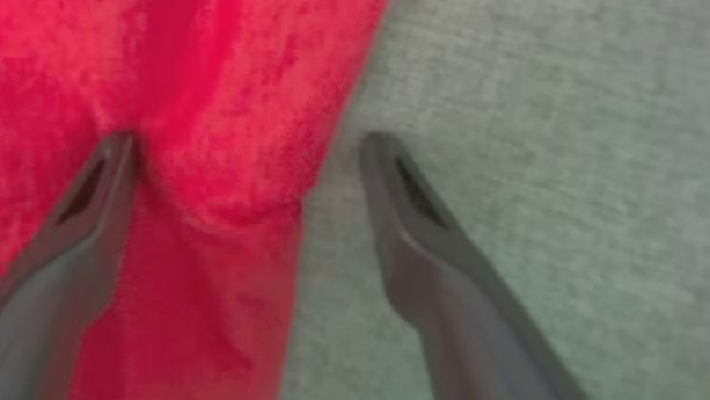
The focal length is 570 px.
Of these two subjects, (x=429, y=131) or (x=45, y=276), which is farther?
(x=429, y=131)

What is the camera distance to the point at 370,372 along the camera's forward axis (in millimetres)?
109

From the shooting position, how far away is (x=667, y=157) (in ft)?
0.332

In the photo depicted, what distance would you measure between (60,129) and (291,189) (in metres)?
0.046

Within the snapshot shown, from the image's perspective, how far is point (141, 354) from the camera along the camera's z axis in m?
0.108

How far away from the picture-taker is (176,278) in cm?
10.5

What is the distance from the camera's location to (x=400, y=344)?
108mm

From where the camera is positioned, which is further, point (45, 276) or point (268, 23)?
point (268, 23)

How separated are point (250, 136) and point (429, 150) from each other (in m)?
0.030

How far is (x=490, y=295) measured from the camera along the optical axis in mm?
79

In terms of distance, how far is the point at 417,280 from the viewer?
0.086 meters

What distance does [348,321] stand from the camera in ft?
0.351

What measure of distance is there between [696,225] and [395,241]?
2.02 inches

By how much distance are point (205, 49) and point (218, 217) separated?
30mm

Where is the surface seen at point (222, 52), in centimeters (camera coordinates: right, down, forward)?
(-2.2, -2.5, 9.4)

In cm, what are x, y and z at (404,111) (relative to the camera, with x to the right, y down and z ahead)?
(0.8, -1.5, 9.9)

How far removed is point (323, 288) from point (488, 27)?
5.3cm

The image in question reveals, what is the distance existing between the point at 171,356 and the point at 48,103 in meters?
0.054

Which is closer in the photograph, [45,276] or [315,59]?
[45,276]

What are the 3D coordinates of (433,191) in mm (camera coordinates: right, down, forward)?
(12, -2, 94)

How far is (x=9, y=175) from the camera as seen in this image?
0.101 meters
